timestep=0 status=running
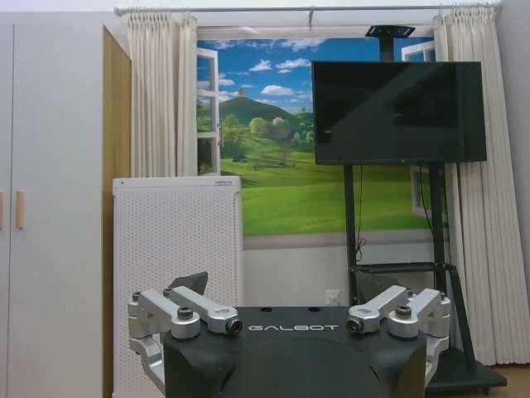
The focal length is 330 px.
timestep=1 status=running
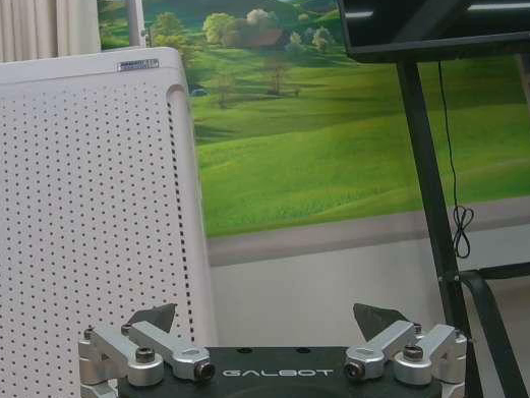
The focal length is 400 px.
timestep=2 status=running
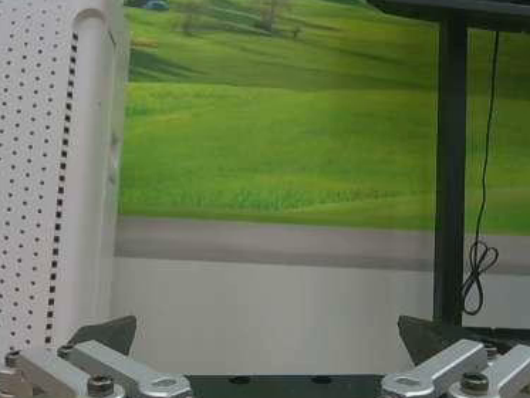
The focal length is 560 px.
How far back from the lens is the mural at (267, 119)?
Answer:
1.19 metres
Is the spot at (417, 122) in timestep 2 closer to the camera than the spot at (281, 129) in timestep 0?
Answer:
Yes
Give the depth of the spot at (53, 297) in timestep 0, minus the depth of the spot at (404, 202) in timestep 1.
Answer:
0.20 metres
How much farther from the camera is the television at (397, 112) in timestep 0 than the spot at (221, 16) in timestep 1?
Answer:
0.45 metres
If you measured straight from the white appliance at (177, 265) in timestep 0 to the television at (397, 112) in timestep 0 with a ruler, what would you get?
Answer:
1.38 metres
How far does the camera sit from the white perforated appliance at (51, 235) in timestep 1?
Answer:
0.62 metres
